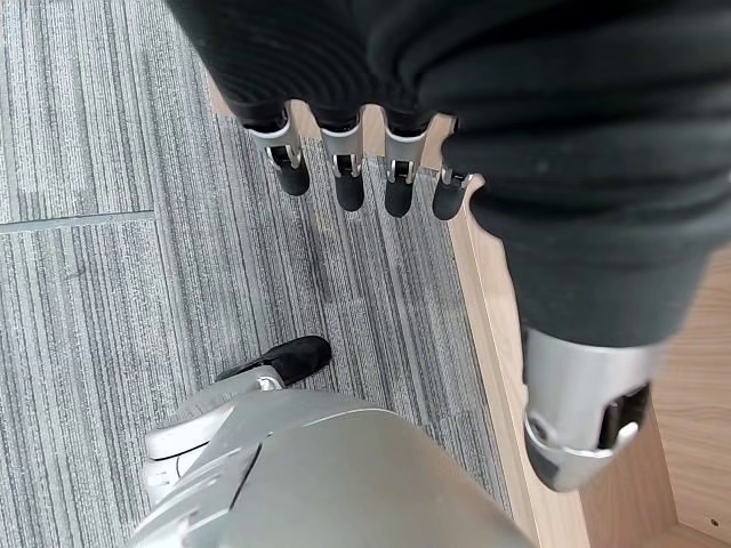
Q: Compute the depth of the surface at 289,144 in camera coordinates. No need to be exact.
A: I'd estimate 13 cm.
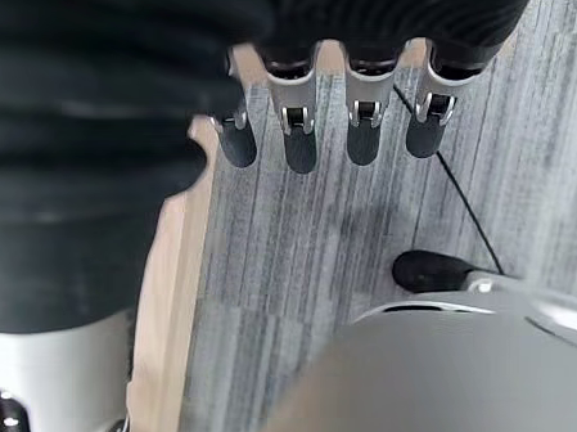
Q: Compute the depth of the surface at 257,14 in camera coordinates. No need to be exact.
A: I'd estimate 7 cm.
